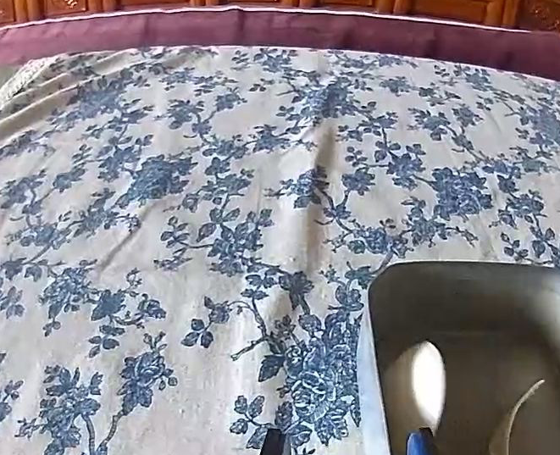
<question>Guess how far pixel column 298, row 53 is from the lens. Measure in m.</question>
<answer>0.592</answer>
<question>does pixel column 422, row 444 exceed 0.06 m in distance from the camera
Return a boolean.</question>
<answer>true</answer>
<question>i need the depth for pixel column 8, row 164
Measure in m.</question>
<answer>0.421</answer>
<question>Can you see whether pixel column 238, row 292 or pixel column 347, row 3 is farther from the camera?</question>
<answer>pixel column 347, row 3</answer>
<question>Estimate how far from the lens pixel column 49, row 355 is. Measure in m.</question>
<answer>0.266</answer>
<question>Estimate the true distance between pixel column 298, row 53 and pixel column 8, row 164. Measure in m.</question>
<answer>0.342</answer>
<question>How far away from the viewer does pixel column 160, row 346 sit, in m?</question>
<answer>0.271</answer>
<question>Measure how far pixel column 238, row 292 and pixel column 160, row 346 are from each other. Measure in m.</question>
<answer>0.057</answer>
